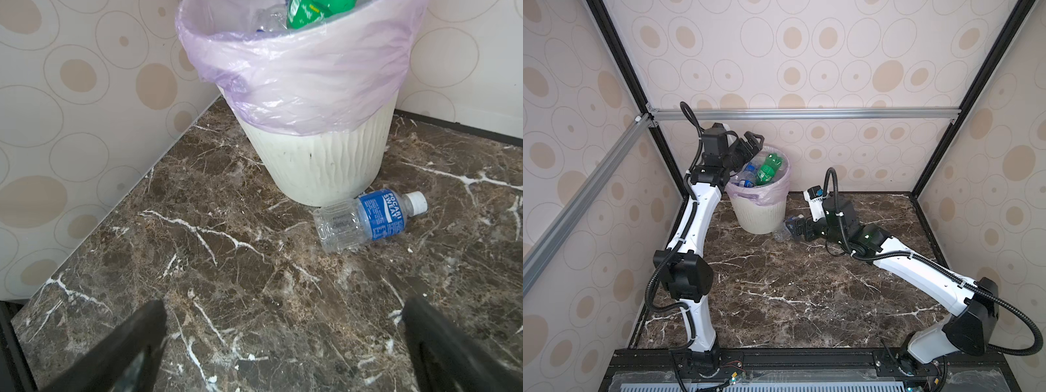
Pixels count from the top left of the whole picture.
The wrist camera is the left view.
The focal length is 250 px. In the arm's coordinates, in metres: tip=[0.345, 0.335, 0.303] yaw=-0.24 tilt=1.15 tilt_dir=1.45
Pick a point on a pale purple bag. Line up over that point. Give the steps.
Pale purple bag: pixel (295, 75)
Going straight down, the gripper lands at: (338, 356)
Offset right in the image: about 0.009 m, after correcting for the viewing angle (in raw pixels, the point is left of the landing spot)
Offset up in the image: about 0.161 m
Image right, in the arm's axes = (cos(yaw), sin(yaw)) = (cos(-0.24), sin(-0.24)) = (0.971, -0.238)
Image up, in the arm's axes = (-sin(yaw), cos(yaw)) = (0.238, 0.971)
Move = offset right * image right + offset up * image up = 0.009 * (0.971, -0.238) + 0.161 * (0.238, 0.971) = (0.047, 0.154) m
Goal = tip + move = (0.345, 0.335) + (0.047, 0.154) = (0.392, 0.489) m
Length of the move = sqrt(0.047^2 + 0.154^2) = 0.161 m
Lined up before the move (within 0.02 m)? 0.161 >= 0.02, so no
